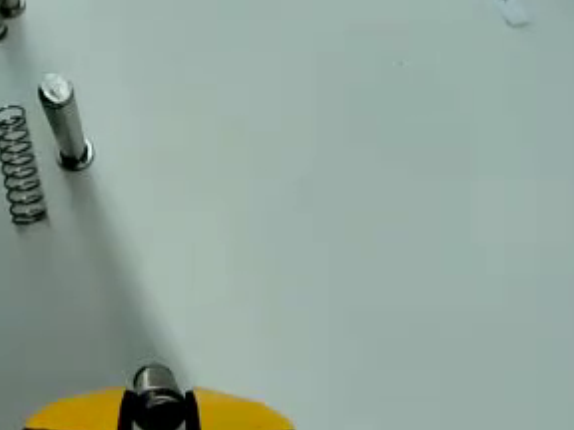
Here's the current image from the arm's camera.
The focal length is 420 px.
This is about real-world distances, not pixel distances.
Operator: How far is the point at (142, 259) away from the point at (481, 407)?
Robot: It's about 8.4 in.
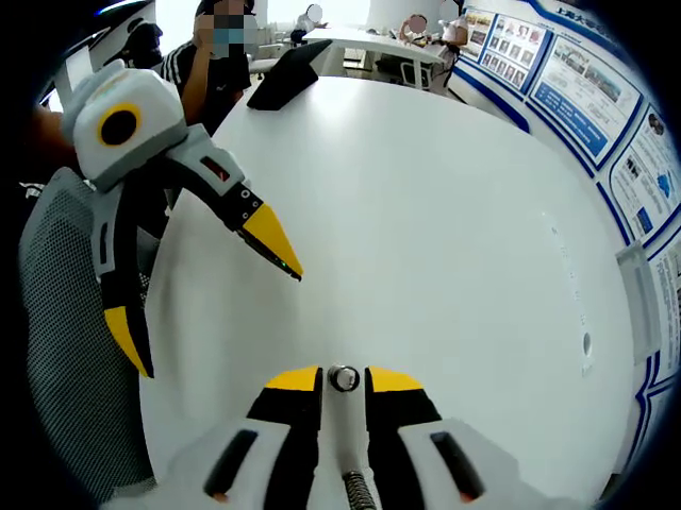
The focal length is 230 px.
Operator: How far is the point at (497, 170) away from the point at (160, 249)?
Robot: It's about 20.7 in.
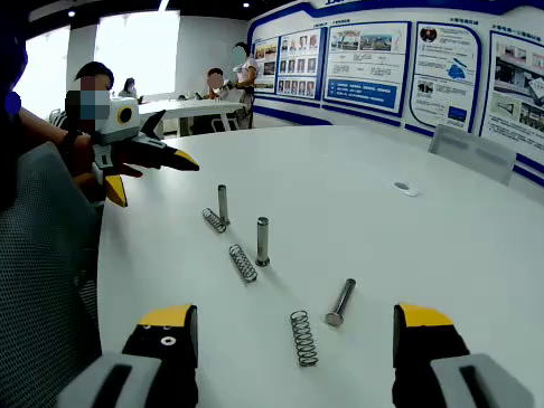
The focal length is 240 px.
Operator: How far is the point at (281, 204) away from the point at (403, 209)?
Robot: It's about 9.1 in.
